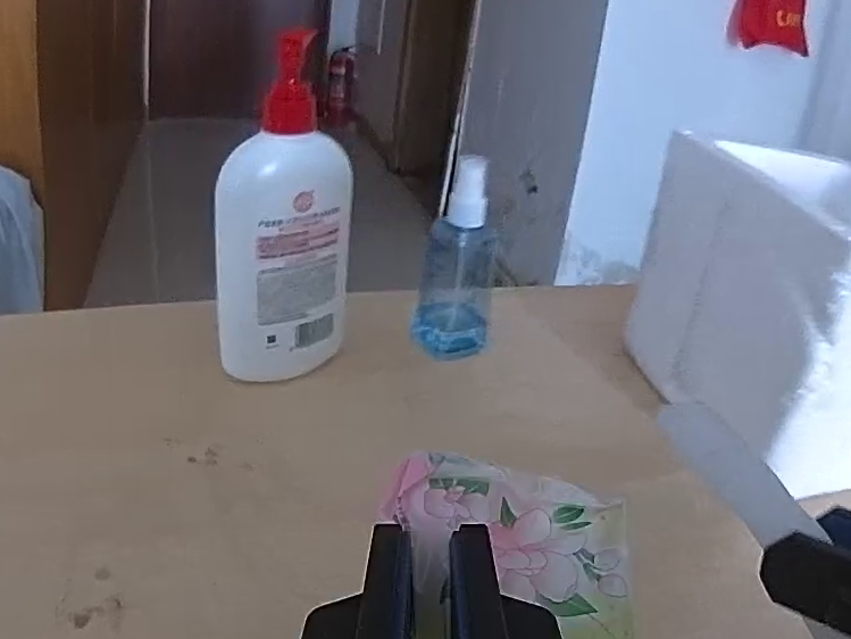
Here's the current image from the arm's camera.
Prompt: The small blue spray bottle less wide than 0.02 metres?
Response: No.

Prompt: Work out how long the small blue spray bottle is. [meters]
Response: 0.132 metres.

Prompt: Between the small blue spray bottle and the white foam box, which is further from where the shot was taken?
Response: The small blue spray bottle.

